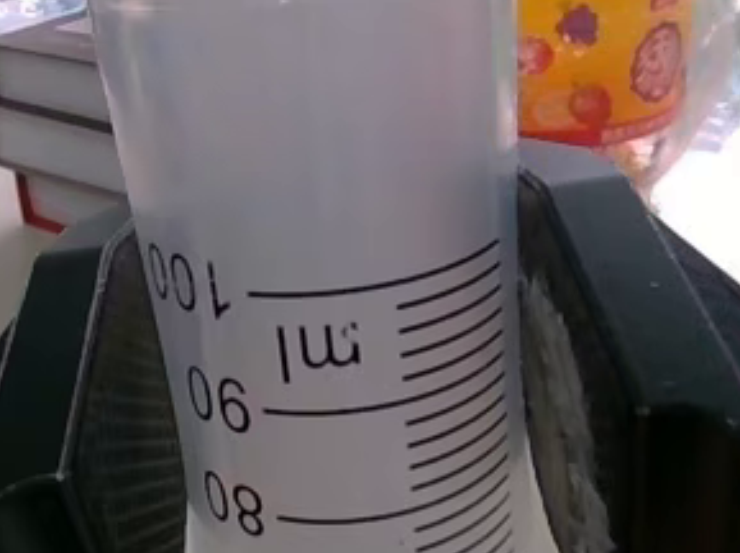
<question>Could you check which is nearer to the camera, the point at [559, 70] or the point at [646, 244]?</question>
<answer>The nearer one is the point at [646, 244].</answer>
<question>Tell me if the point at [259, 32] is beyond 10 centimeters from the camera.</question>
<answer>no</answer>
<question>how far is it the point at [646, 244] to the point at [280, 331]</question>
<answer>It comes to 2.8 centimeters.</answer>
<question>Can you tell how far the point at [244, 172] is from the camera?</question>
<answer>The camera is 7.6 centimeters from the point at [244, 172].</answer>
